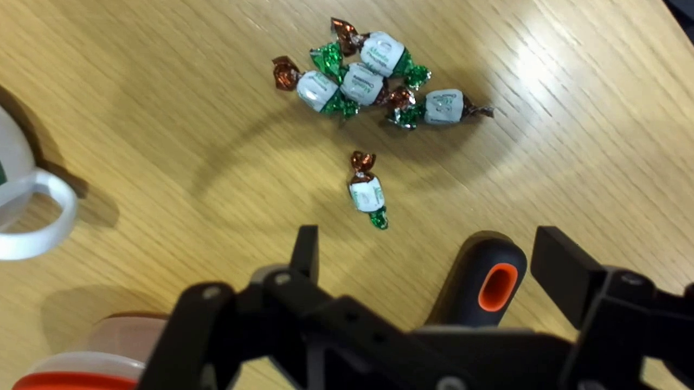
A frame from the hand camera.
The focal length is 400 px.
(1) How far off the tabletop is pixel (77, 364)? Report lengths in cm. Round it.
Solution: 6
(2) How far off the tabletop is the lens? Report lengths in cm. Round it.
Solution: 25
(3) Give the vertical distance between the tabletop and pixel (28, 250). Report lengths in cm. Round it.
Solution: 7
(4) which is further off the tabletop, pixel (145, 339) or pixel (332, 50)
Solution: pixel (145, 339)
